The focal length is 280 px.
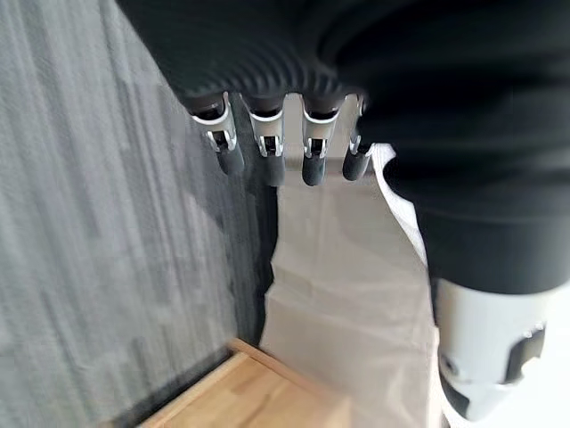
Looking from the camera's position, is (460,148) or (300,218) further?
(300,218)

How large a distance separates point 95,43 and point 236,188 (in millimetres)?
394

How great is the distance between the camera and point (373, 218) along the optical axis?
505 millimetres

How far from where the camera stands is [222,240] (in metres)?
0.745

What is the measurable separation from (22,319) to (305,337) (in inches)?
21.33

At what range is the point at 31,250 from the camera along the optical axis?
46.5 cm

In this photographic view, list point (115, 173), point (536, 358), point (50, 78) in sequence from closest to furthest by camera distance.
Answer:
point (536, 358), point (50, 78), point (115, 173)

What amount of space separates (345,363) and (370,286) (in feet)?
0.676

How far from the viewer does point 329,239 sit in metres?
0.571

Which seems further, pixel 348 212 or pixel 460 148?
pixel 348 212

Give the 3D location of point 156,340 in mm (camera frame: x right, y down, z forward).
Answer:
(-314, 256, 650)

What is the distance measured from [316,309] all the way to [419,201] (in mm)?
600

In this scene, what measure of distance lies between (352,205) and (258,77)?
1.539 feet

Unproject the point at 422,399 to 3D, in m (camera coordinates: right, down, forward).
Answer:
(0.257, 0.332, 0.545)

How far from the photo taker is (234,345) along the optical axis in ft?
2.553

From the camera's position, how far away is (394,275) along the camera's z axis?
1.694 feet

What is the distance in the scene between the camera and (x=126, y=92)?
20.87 inches

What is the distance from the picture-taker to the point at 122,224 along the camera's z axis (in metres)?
0.561

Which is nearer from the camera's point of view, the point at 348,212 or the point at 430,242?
the point at 430,242

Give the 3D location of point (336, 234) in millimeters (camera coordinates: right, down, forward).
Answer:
(91, 8, 558)

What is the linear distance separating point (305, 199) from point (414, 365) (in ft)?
1.274

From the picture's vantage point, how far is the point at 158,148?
1.934 ft

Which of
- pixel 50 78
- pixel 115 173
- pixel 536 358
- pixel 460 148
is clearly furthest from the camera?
pixel 115 173
